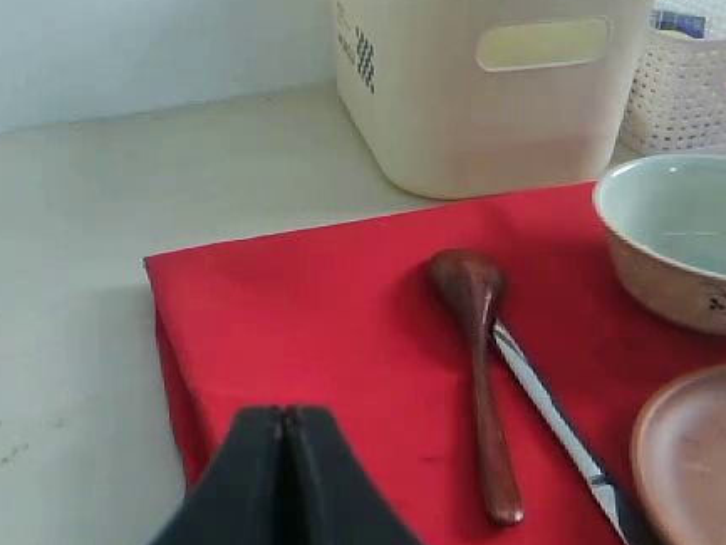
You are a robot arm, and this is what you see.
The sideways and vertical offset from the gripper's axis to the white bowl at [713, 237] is 0.236 m to the right and 0.084 m down.
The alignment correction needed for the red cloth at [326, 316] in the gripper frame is 0.022 m to the right and 0.112 m down.
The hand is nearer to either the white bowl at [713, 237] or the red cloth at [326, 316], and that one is the red cloth.
